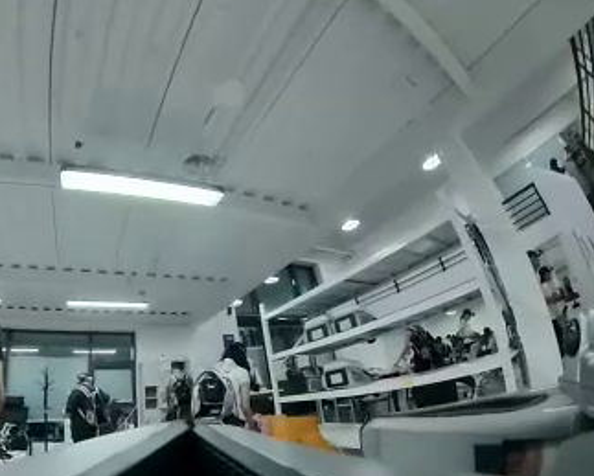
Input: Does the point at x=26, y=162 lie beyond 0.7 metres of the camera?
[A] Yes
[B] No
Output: A
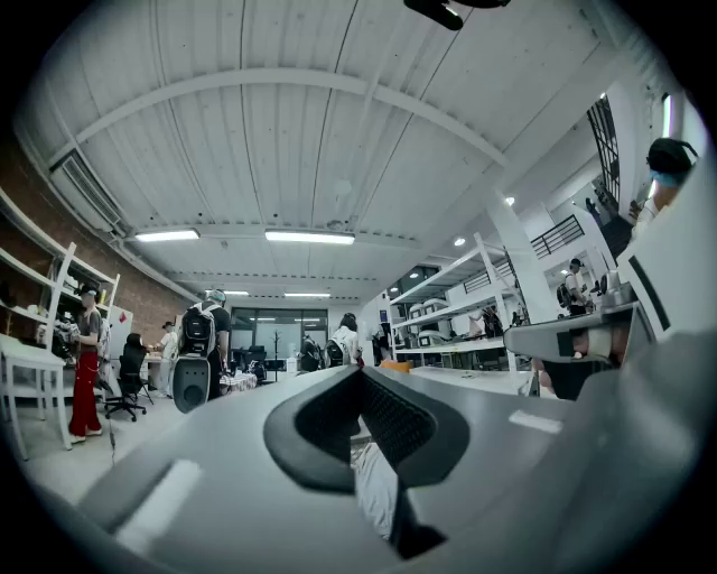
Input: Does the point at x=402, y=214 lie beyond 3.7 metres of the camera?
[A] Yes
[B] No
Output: B
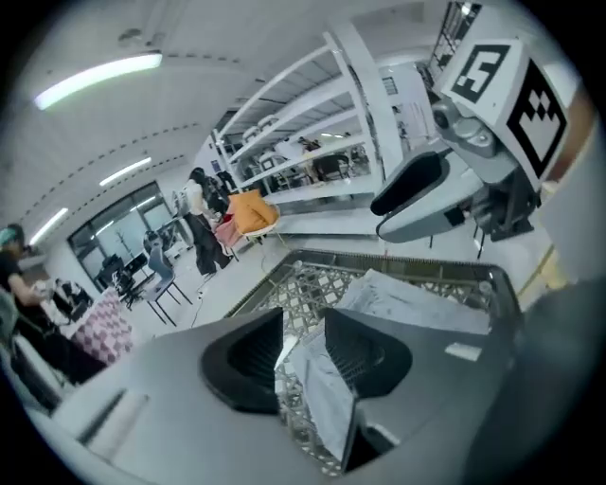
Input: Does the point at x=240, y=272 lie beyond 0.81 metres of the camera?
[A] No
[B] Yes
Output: B
